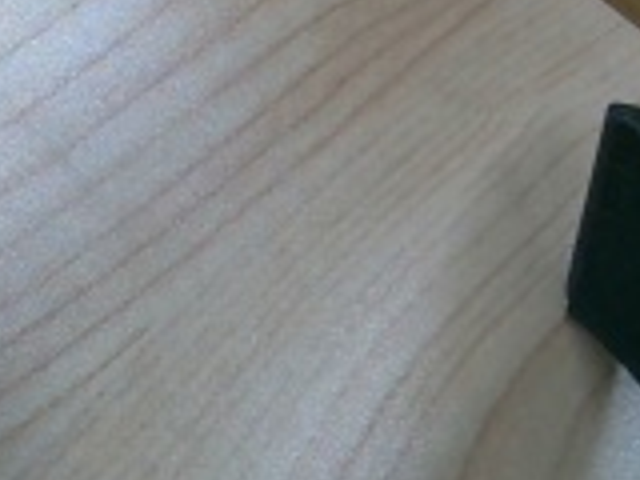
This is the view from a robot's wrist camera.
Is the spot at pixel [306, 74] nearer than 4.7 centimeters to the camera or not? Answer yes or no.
no

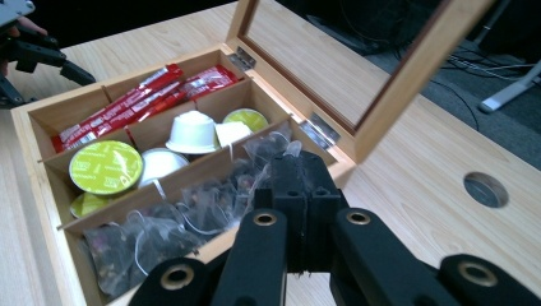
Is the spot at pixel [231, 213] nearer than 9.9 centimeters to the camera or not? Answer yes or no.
no

